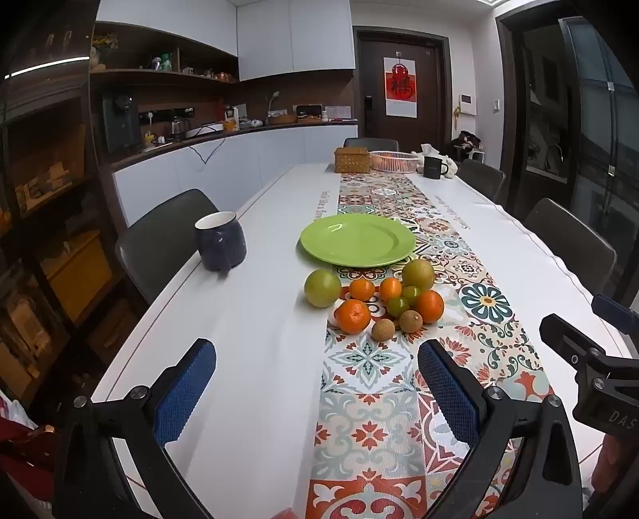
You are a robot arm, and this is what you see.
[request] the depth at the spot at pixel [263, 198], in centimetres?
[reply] 76.9
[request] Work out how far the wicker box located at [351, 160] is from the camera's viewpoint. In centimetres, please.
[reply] 98.9
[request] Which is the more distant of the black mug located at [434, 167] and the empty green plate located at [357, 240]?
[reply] black mug
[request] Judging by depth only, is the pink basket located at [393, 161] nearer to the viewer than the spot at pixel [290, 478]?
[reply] No
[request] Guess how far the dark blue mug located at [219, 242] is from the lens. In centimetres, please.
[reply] 36.7
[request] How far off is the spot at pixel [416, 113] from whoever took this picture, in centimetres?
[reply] 198.6
